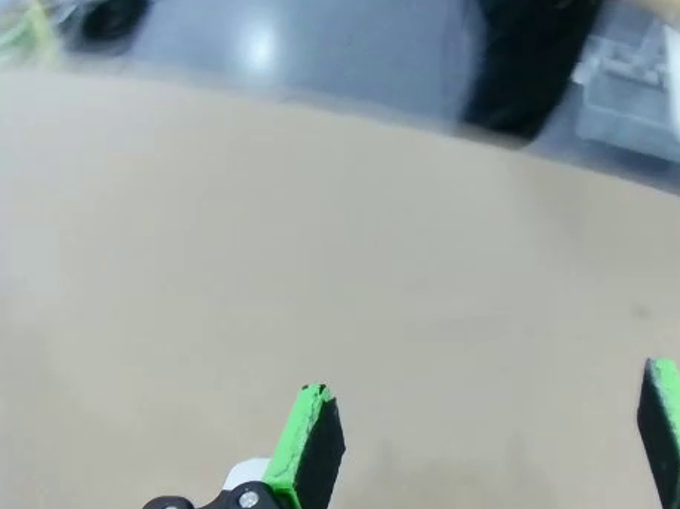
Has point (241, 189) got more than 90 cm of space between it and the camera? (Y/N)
N
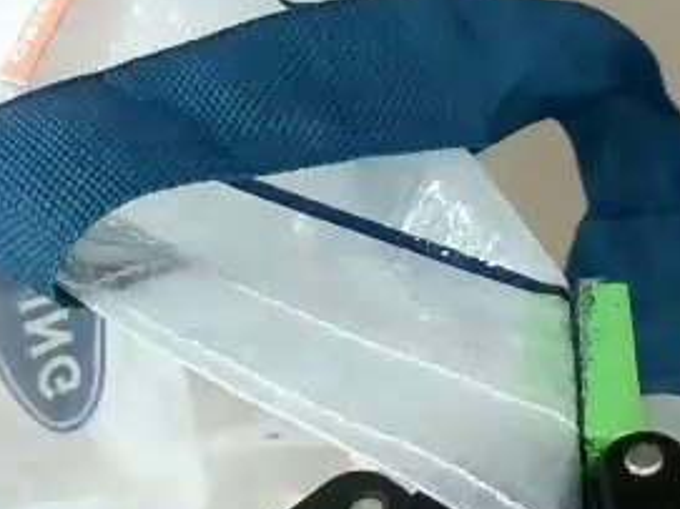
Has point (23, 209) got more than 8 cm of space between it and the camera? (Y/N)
Y
